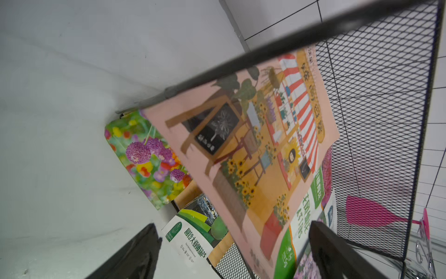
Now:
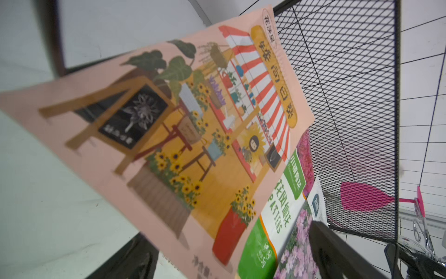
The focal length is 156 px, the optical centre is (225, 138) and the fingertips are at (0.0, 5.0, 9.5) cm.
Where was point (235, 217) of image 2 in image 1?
[275, 220]
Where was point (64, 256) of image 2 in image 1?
[98, 236]
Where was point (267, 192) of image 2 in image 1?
[298, 200]
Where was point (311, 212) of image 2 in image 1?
[326, 222]
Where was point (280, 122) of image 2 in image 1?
[312, 137]
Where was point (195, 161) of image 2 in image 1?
[253, 168]
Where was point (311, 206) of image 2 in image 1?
[327, 217]
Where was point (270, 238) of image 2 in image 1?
[293, 242]
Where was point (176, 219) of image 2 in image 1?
[238, 216]
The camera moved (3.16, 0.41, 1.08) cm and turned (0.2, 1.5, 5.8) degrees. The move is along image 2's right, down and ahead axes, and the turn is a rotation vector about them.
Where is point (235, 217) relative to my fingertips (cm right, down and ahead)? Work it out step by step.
Match in image 1: (275, 220)
Lens distortion: small
Without the rotation = (275, 220) rotated by (-0.2, -1.5, -5.8) degrees = (279, 215)
Parallax in x = 279 − 235 = 44 px
Pixels from centre = 279 − 225 = 54 px
Depth = (focal length × move right − pixels from centre × move ahead) ÷ parallax = (156 × 3.16 − 54 × 1.08) ÷ 44 = (492.96 − 58.32) ÷ 44 = 434.64 ÷ 44 = 9.9 cm
Right of the camera ≈ 0.6 cm
Down from the camera ≈ 4.7 cm
Offset = (right, down, depth) − fingertips = (0.6, 4.7, 9.9) − (0.0, 5.0, 9.5) = (0.6, -0.3, 0.4) cm
Between the fingers? yes
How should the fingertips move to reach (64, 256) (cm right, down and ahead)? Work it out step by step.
Match in image 1: (98, 236)
Lens distortion: small
Without the rotation = (98, 236) rotated by (-0.2, -1.5, -5.8) degrees = (102, 252)
Parallax in x = 102 − 64 = 38 px
Pixels from centre = 102 − 225 = -123 px
Depth = (focal length × move right − pixels from centre × move ahead) ÷ parallax = (156 × 3.16 − (-123) × 1.08) ÷ 38 = (492.96 − (-132.84)) ÷ 38 = 625.8 ÷ 38 = 16.5 cm
Right of the camera ≈ -17.1 cm
Down from the camera ≈ 11.7 cm
Offset = (right, down, depth) − fingertips = (-17.1, 11.7, 16.5) − (0.0, 5.0, 9.5) = (-17.1, 6.7, 7.0) cm
Between the fingers? no
